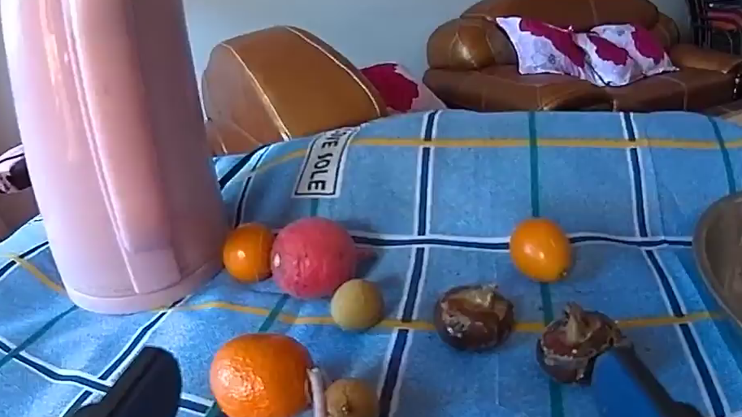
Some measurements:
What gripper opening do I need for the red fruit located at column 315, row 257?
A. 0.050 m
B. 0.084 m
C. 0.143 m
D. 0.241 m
A
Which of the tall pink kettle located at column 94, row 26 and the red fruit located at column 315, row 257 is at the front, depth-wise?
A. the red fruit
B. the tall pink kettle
B
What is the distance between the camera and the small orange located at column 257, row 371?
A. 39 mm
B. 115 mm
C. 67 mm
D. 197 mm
D
